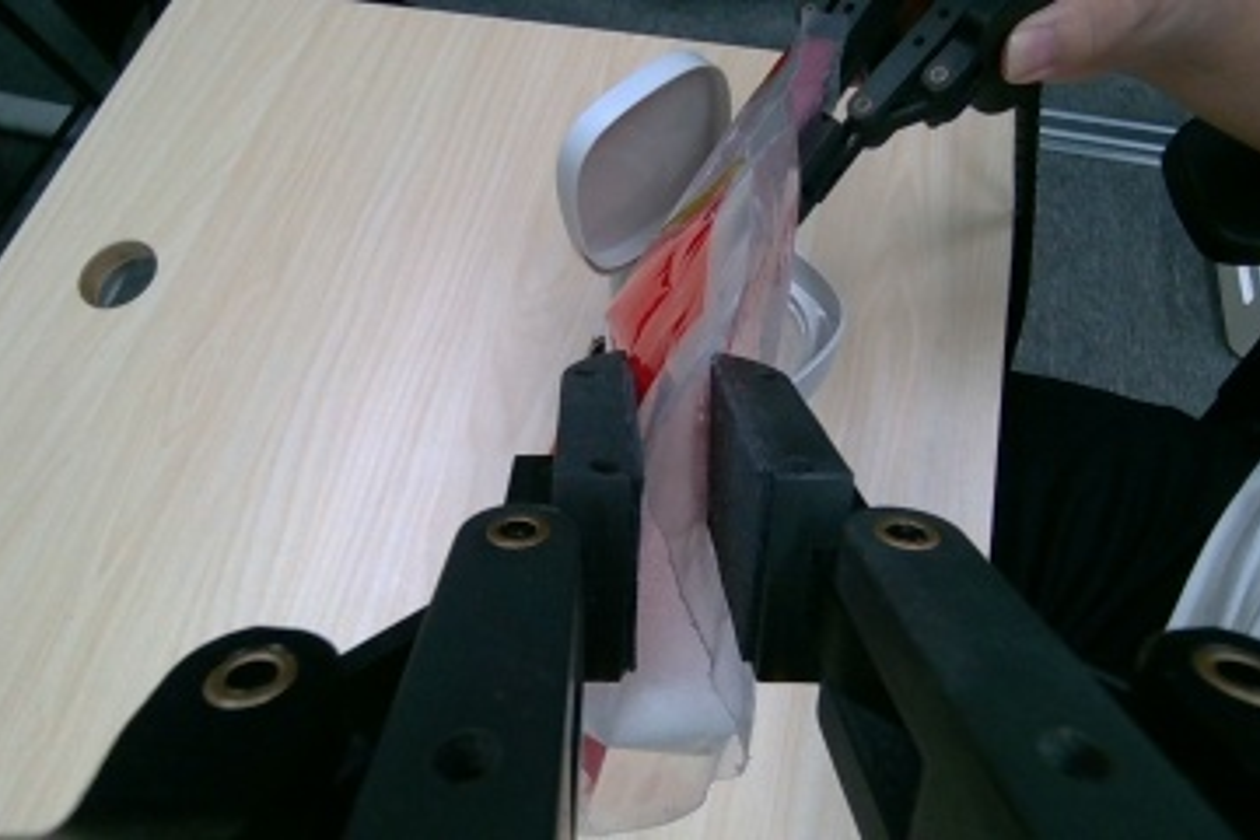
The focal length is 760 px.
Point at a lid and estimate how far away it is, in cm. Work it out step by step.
Pixel: (642, 138)
Opposite edges: (574, 240), (695, 56)
Size in the image = sqrt((695 - 574)^2 + (240 - 56)^2) = 220 px
Physical size ≈ 7.4 cm
Distance from the camera = focal length * physical size / size in the image = 760 * 7.4 / 220 = 25.6 cm
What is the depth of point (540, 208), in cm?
45.8
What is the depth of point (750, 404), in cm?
9.8
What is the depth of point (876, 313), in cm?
41.2
